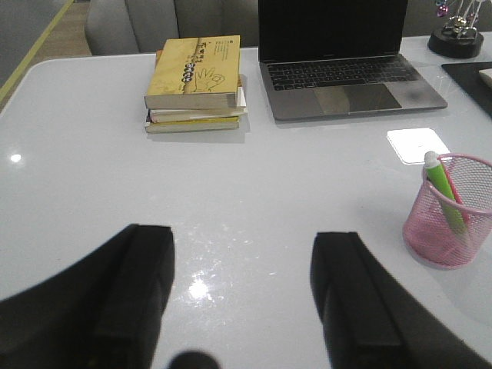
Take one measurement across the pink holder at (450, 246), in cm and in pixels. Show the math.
True span: about 12.5 cm
Opposite edges: (434, 264), (471, 156)
Span in the image = sqrt((471 - 434)^2 + (264 - 156)^2) = 114 px
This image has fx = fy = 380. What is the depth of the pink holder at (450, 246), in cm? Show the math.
Distance = focal length * true span / span in the image = 380 * 12.5 / 114 = 41.7 cm
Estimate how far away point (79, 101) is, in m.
0.70
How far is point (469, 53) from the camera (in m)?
0.80
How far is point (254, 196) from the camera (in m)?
0.51
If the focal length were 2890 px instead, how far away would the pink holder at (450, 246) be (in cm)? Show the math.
Distance = focal length * true span / span in the image = 2890 * 12.5 / 114 = 316.9 cm
